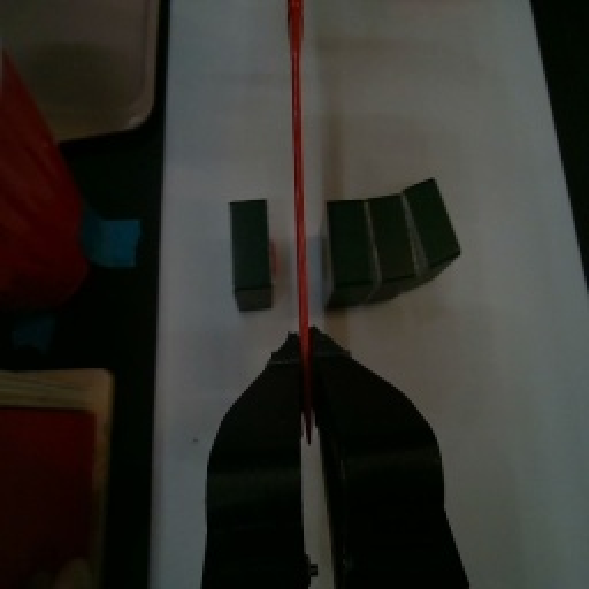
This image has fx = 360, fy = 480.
Given the spot at pixel (51, 118) and the single block at pixel (249, 251), return the one closer to the camera.
A: the single block at pixel (249, 251) B: the spot at pixel (51, 118)
A
What's the camera's distance to the spot at pixel (507, 548)?
A: 0.412 metres B: 0.125 metres C: 0.186 metres D: 0.277 metres
C
For this image, is the spot at pixel (83, 44) less than 0.36 metres away from the camera?
A: No B: Yes
B
Find the depth of the spot at pixel (286, 311).
A: 0.662 metres B: 0.113 metres C: 0.367 metres D: 0.204 metres
D
What is the Euclidean distance between the single block at pixel (249, 251) and the spot at pixel (88, 116)?
A: 0.444 metres B: 0.244 metres C: 0.133 metres D: 0.073 metres
C
Distance from the spot at pixel (83, 44) to the spot at pixel (97, 261)?
A: 0.192 metres B: 0.327 metres C: 0.066 metres D: 0.113 metres
D
How far would I have to move to get from the spot at pixel (67, 70) to the spot at pixel (507, 548) in a straight line?
A: 0.031 metres B: 0.152 metres C: 0.069 metres D: 0.334 metres
D
